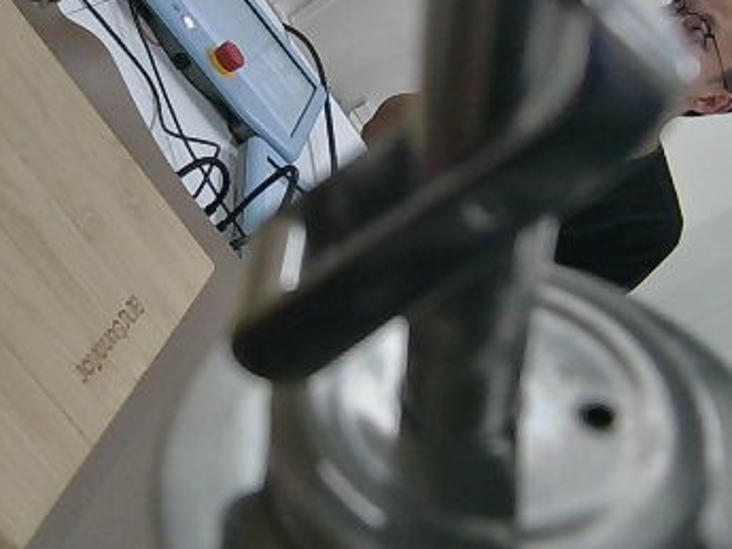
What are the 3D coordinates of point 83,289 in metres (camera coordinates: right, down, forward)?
(-0.130, 0.007, 0.451)

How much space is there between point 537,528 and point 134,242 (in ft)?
1.307

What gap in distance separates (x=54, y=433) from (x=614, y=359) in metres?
0.291

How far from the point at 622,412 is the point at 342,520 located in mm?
45

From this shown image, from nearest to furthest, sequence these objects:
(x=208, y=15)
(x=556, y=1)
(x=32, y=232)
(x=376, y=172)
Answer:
1. (x=556, y=1)
2. (x=376, y=172)
3. (x=32, y=232)
4. (x=208, y=15)

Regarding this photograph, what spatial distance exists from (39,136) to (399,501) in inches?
15.30

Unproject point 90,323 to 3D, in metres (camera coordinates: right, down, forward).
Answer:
(-0.125, 0.022, 0.444)

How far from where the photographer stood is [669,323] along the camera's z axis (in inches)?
6.64

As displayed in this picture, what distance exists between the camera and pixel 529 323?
13.4 centimetres

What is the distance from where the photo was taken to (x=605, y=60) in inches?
4.24

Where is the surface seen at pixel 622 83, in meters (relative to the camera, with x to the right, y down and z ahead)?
(0.028, -0.021, 0.108)

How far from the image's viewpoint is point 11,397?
383mm

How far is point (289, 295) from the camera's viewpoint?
12.8 cm

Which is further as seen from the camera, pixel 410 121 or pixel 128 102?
pixel 128 102

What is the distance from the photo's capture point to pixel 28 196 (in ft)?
1.470

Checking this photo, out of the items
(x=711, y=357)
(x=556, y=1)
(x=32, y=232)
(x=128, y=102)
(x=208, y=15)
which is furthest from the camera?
(x=208, y=15)

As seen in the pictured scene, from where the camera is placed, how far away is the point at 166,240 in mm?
532

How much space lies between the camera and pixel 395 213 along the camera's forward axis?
0.412ft

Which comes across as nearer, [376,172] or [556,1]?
[556,1]

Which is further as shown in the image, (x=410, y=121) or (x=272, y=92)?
(x=272, y=92)

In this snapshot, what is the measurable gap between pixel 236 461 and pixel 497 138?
0.069m

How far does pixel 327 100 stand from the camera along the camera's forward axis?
3.804 feet
